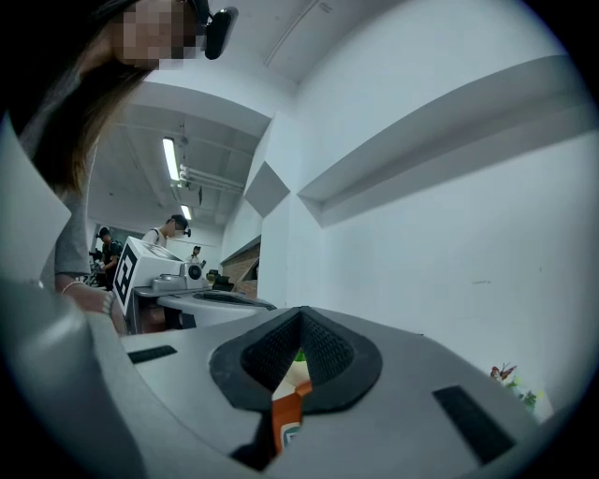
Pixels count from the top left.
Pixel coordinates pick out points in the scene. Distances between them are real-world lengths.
How long would a straight line from pixel (226, 175) to pixel (354, 119) be? Answer: 301.9 cm
Which is further into the scene, pixel (354, 119) or pixel (235, 120)? Answer: pixel (235, 120)
Which lies at a shorter distance from the camera: pixel (286, 120) or pixel (222, 224)? Answer: pixel (286, 120)
Where along the depth axis is pixel (383, 238), counting from the camera? Answer: 45.8 cm
If I'm looking through this camera, how far away is pixel (208, 255)? Answer: 466.8 cm
Distance between pixel (222, 224) and pixel (235, 120) please Answer: 505.1 cm
